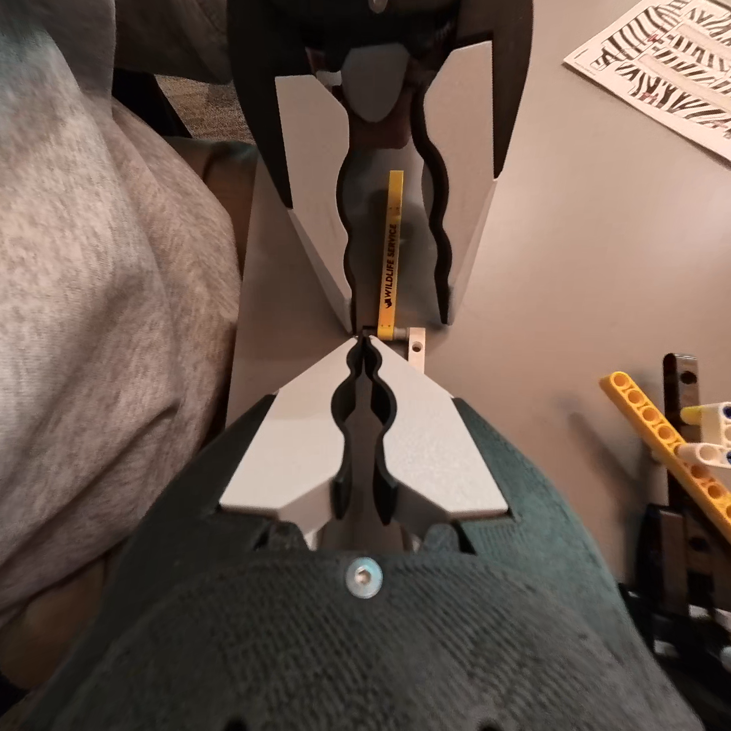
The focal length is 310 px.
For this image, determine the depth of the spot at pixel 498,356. That's 15.5 cm.
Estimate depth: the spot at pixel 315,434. 8.1 cm or so.
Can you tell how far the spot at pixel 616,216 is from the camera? The depth is 16.9 cm.
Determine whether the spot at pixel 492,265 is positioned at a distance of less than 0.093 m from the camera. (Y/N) N.
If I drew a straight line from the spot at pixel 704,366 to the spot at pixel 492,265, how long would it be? I get 10.9 cm.
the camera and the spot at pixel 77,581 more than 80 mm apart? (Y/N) Y.
